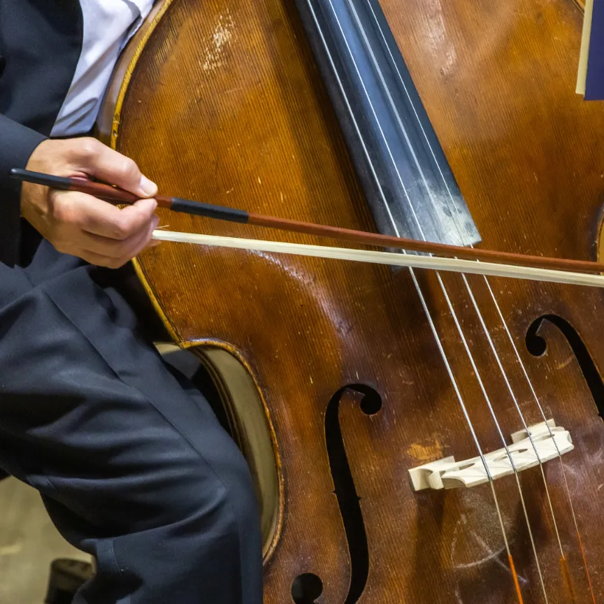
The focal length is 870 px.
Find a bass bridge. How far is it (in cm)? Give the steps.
Pixel: (495, 460)
Edges: (413, 485), (570, 436)
Apparent span = √((570 - 413)² + (485 - 436)²) = 164 px
Real span ≈ 15.0 cm
Depth = focal length × real span / apparent span = 870 × 15.0 / 164 = 79.6 cm
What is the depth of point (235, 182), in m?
0.809
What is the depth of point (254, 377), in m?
0.804
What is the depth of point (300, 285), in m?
0.816
